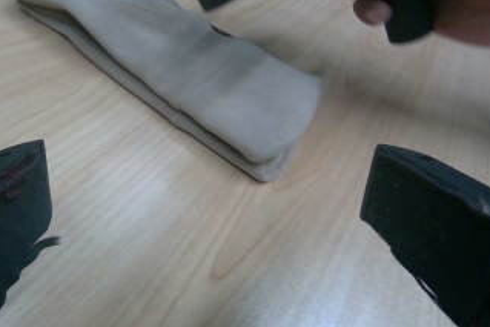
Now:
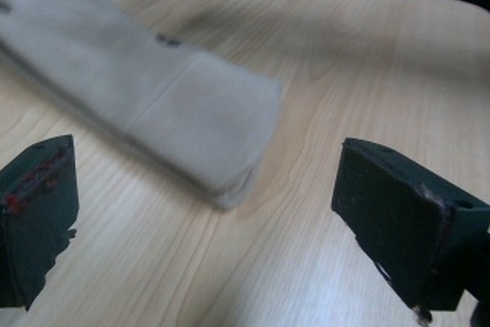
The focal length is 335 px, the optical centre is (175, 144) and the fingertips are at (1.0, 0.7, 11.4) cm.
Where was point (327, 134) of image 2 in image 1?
[359, 133]
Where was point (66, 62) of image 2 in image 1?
[131, 41]
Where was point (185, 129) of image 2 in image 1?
[232, 107]
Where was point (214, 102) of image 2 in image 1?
[260, 86]
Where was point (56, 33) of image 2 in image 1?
[124, 15]
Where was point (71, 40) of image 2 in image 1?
[137, 23]
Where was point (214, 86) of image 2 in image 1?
[261, 74]
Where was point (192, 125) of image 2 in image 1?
[239, 103]
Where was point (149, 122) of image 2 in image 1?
[200, 97]
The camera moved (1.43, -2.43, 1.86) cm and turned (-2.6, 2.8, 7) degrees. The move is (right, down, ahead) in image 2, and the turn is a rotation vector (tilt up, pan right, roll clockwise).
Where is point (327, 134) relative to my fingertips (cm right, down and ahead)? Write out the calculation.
Match in image 1: (359, 133)
Lens distortion: small
With the camera's turn undone = (359, 133) rotated by (2.6, -2.8, -7) degrees = (335, 97)
Shift in y = 97 - 134 = -37 px
Pixels from centre = 97 - 144 = -47 px
Depth = (focal length * move down - pixels from centre * move ahead) / shift = (335 * (-2.43) - (-47) * 1.86) / (-37) = (-814.05 - (-87.42)) / (-37) = -726.63 / (-37) = 19.6 cm
Right of the camera = (x - centre x) * depth / focal length = (327 - 175) * 19.6 / 335 = 8.9 cm
Down from the camera = (y - centre y) * depth / focal length = (134 - 144) * 19.6 / 335 = -0.6 cm
Offset = (right, down, depth) - fingertips = (8.9, -0.6, 19.6) - (1.0, 0.7, 11.4) = (7.9, -1.3, 8.2) cm
If I closed now, would that point be between the fingertips? no
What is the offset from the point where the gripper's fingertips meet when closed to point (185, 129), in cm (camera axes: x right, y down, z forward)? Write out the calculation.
Match in image 1: (232, 107)
Lens distortion: small
With the camera's turn undone = (232, 107) rotated by (2.6, -2.8, -7) degrees = (210, 86)
Shift in y = 86 - 129 = -43 px
Pixels from centre = 86 - 144 = -58 px
Depth = (focal length * move down - pixels from centre * move ahead) / shift = (335 * (-2.43) - (-58) * 1.86) / (-43) = (-814.05 - (-107.88)) / (-43) = -706.17 / (-43) = 16.4 cm
Right of the camera = (x - centre x) * depth / focal length = (185 - 175) * 16.4 / 335 = 0.5 cm
Down from the camera = (y - centre y) * depth / focal length = (129 - 144) * 16.4 / 335 = -0.7 cm
Offset = (right, down, depth) - fingertips = (0.5, -0.7, 16.4) - (1.0, 0.7, 11.4) = (-0.5, -1.4, 5.0) cm
If I closed now, would that point be between the fingertips? no
